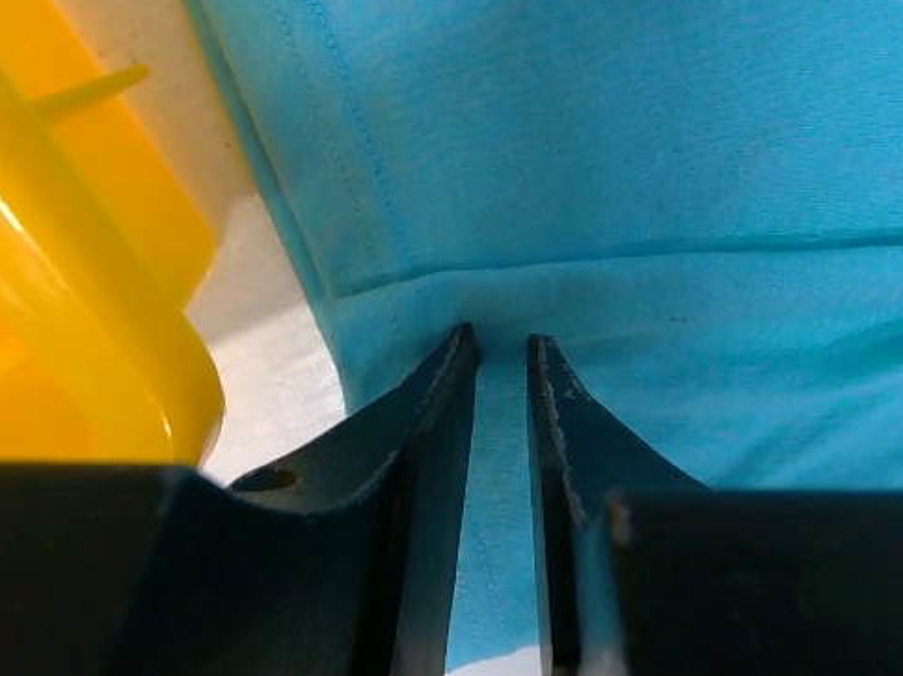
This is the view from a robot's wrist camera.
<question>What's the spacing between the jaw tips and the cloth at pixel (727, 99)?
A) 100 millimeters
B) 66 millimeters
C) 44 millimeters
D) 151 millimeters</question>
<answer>B) 66 millimeters</answer>
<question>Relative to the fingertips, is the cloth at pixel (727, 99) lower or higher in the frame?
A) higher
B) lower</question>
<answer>A) higher</answer>
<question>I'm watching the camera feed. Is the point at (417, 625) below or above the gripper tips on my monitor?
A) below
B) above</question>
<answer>A) below</answer>
